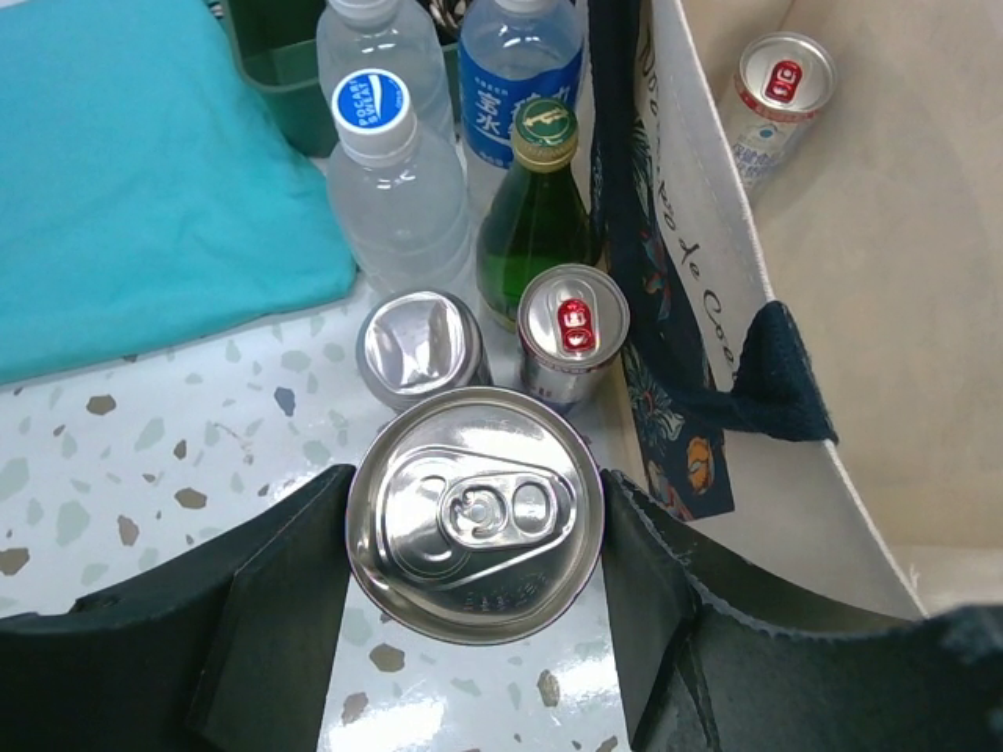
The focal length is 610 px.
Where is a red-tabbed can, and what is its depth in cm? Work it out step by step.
Location: (572, 326)
Edges: (519, 306), (612, 360)
Size in pixels = √((612 − 519)² + (360 − 306)²) = 108 px
Physical size ≈ 5.0 cm
Depth = focal length × physical size ÷ size in pixels = 610 × 5.0 ÷ 108 = 28.2 cm
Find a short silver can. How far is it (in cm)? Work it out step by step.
Location: (419, 348)
Edges: (359, 366), (479, 327)
Size in pixels = √((479 − 359)² + (366 − 327)²) = 126 px
Physical size ≈ 5.4 cm
Depth = focal length × physical size ÷ size in pixels = 610 × 5.4 ÷ 126 = 26.1 cm
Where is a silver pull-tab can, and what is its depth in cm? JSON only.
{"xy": [474, 533], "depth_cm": 12.8}
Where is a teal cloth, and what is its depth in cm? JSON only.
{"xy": [141, 173], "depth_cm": 41.9}
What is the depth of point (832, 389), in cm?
37.2
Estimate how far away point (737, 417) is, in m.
0.178
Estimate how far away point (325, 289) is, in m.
0.409
